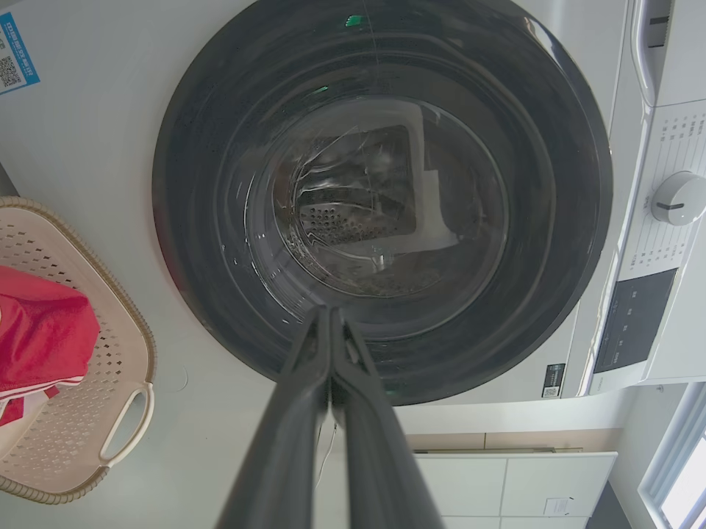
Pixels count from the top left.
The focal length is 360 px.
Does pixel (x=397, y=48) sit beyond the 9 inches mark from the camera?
yes
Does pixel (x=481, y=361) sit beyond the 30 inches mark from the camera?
no
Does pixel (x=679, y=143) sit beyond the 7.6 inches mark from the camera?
yes
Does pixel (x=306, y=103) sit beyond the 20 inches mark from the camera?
no
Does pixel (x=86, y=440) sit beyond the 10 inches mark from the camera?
yes
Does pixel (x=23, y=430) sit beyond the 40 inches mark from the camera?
no
